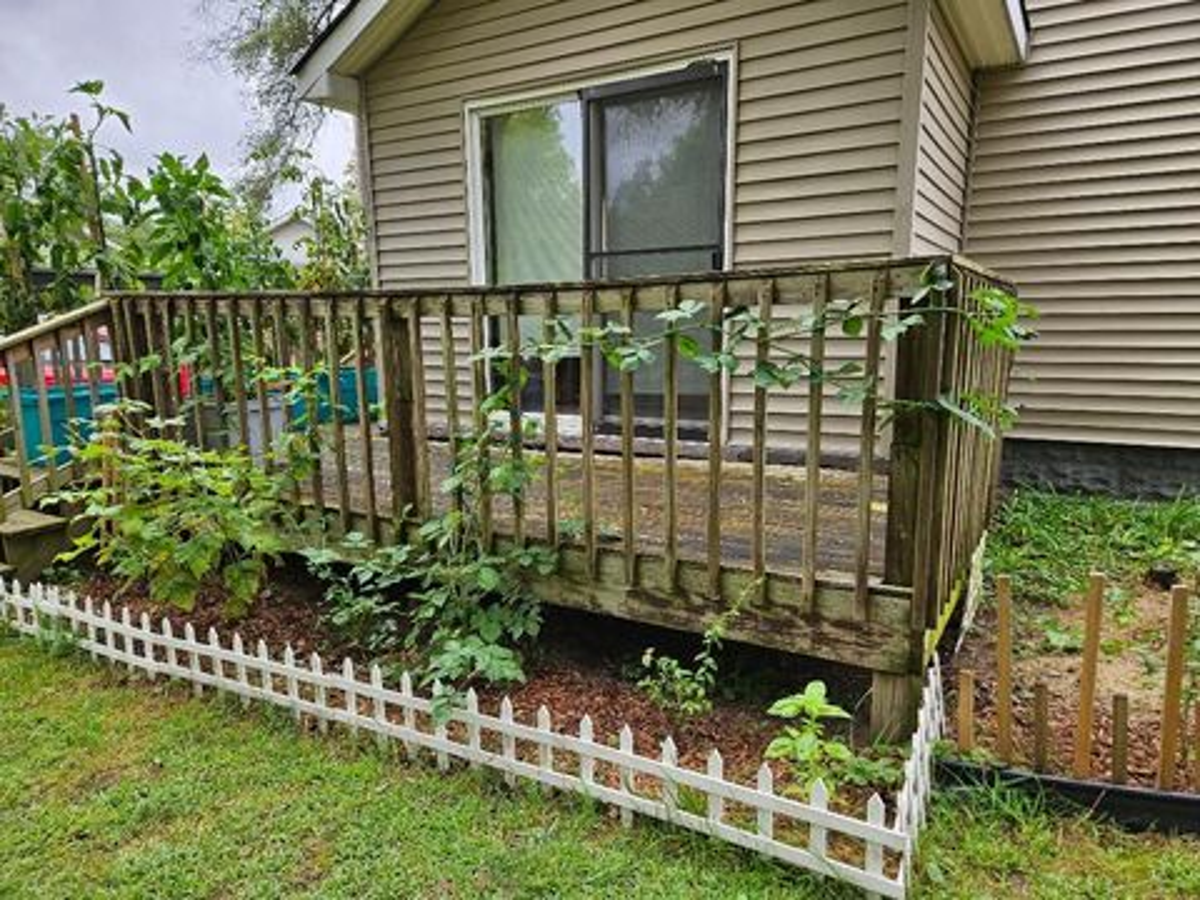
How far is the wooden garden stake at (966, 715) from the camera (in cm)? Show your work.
Opposite edges: (966, 671), (965, 750)
Actual size ≈ 23.5 cm
Size in pixels = √((966 - 965)² + (750 - 671)²) = 79 px
Focal length ≈ 740 px
Distance from the camera = focal length × actual size / size in pixels = 740 × 23.5 / 79 = 220.1 cm
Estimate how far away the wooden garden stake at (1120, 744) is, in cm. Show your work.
Opposite edges: (1120, 694), (1119, 783)
Actual size ≈ 24.8 cm
Size in pixels = √((1120 - 1119)² + (783 - 694)²) = 89 px
Distance from the camera = focal length × actual size / size in pixels = 740 × 24.8 / 89 = 206.2 cm
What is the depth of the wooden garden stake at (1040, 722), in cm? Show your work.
Opposite edges: (1040, 683), (1040, 771)
Actual size ≈ 25.6 cm
Size in pixels = 771 - 683 = 88 px
Distance from the camera = focal length × actual size / size in pixels = 740 × 25.6 / 88 = 215.3 cm
